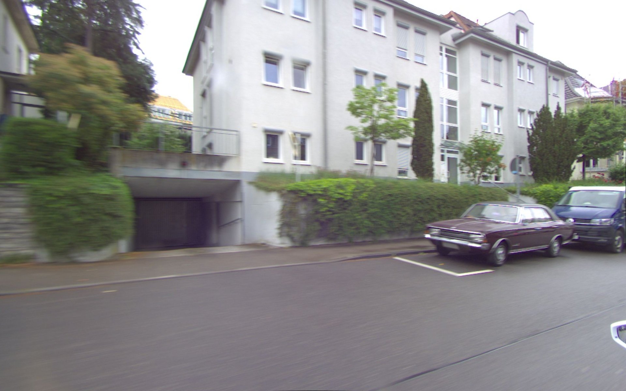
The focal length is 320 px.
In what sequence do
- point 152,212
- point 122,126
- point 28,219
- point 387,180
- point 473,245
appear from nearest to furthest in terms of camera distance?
1. point 28,219
2. point 473,245
3. point 122,126
4. point 387,180
5. point 152,212

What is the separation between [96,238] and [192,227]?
38.2 feet

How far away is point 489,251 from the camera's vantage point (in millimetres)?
7231

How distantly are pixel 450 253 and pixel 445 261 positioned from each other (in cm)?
54

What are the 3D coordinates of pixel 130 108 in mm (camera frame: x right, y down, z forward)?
(-4808, -2224, 8344)

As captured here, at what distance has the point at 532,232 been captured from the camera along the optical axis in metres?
7.98

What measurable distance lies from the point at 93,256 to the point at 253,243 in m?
4.17

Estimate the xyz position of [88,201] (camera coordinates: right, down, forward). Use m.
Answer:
(-4.62, 0.08, 6.53)

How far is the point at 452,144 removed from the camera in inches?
669

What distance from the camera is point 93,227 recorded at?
657cm

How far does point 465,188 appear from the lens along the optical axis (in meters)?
12.2

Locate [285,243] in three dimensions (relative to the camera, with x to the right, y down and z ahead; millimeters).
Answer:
(-835, 1246, 9023)

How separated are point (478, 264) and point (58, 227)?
8756 mm

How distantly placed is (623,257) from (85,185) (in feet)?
43.0

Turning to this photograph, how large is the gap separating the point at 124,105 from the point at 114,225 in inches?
125

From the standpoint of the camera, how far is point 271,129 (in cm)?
1210

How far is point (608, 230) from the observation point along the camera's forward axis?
376 inches

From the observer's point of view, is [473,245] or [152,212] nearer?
[473,245]

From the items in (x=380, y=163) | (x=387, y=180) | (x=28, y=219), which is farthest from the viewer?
(x=380, y=163)

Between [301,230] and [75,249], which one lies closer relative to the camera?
[75,249]

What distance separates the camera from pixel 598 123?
654 inches

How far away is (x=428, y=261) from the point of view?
24.4 feet

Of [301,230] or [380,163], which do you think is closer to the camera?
[301,230]
